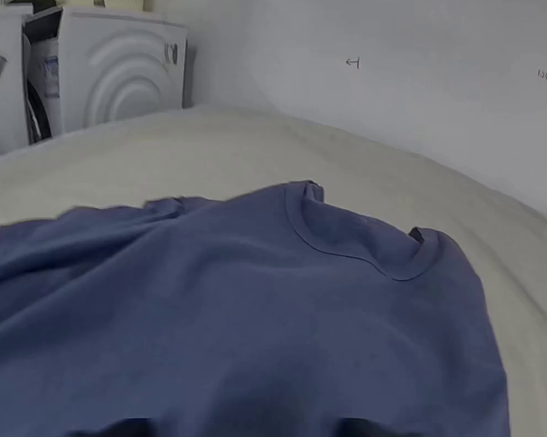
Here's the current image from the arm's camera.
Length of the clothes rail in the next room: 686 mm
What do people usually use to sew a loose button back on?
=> A needle and thread
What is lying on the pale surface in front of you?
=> A shirt
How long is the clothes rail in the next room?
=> The clothes rail in the next room is 686 mm long.
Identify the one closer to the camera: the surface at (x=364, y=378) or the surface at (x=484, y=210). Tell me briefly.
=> The surface at (x=364, y=378), by the look of it.
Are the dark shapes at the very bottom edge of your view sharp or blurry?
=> Blurry
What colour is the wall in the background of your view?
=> Light grey
